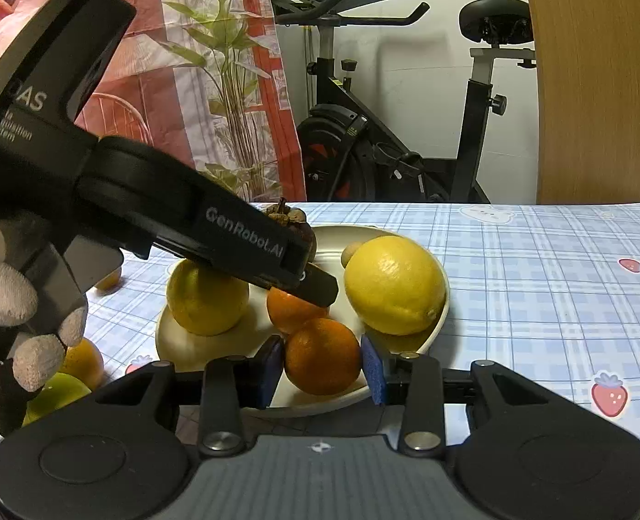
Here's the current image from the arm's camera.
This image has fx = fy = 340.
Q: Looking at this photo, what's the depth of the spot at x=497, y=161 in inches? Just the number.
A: 40.2
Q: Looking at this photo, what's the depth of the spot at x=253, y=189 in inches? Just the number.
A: 43.6
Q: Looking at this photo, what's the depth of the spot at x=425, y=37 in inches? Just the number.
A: 38.7
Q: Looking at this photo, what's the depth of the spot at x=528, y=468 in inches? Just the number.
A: 1.7
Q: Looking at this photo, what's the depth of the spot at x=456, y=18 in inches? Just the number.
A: 33.9
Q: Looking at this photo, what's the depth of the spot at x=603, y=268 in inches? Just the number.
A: 8.3
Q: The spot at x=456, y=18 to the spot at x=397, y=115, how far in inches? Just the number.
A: 18.6
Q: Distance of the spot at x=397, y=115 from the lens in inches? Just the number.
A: 48.9
